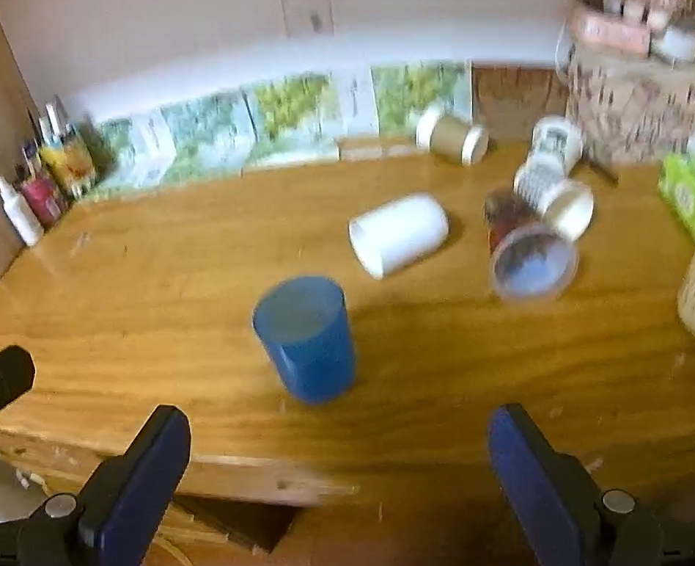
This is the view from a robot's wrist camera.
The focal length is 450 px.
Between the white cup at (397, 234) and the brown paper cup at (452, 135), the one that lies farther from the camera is the brown paper cup.
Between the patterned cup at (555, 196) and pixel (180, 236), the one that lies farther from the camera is pixel (180, 236).
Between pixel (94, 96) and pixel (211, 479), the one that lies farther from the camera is pixel (94, 96).
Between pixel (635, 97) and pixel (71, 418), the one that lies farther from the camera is pixel (635, 97).
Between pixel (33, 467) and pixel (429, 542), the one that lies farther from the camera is pixel (429, 542).
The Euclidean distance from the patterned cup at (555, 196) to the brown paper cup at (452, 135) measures 8 in.
